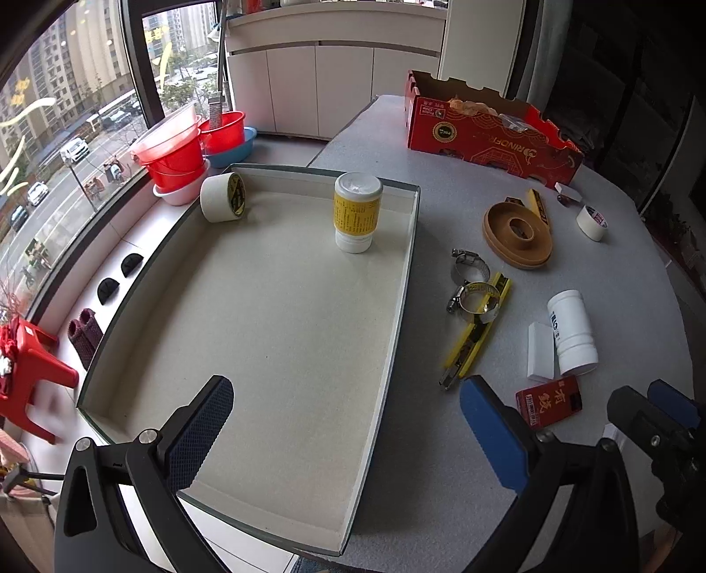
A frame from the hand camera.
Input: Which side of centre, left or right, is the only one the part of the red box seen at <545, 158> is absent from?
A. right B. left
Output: B.
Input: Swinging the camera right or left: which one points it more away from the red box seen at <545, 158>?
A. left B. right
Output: A.
